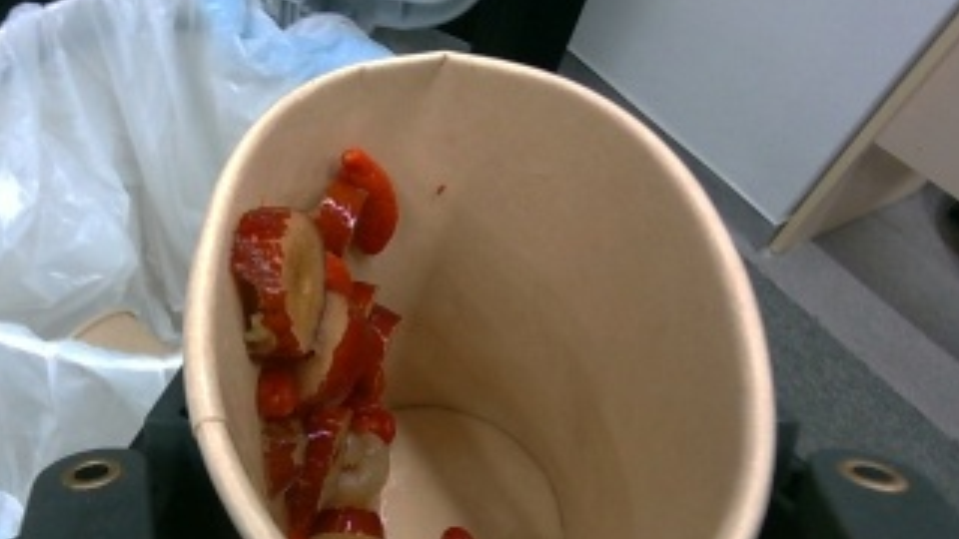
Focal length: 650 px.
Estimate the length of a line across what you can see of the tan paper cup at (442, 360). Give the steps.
Actual size ~ 6.6 cm
Edge pixels: (187, 360), (765, 360)
Apparent size = 765 - 187 = 578 px
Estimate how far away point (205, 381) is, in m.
0.069
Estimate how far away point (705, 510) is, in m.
0.074
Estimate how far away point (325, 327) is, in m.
0.093
